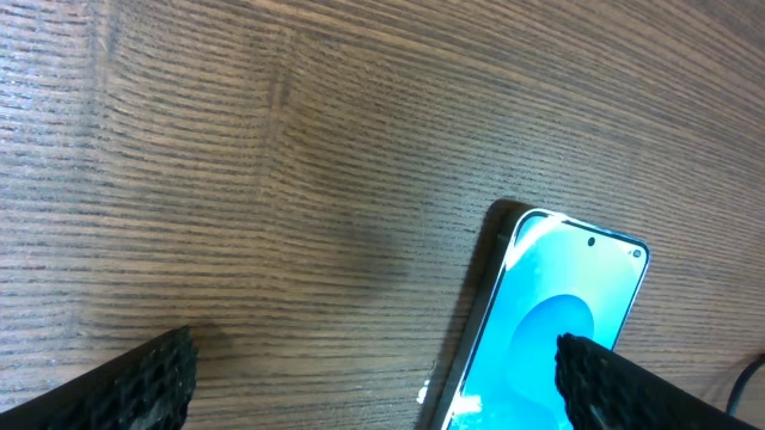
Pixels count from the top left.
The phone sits 7.9 centimetres from the gripper's fingertips.
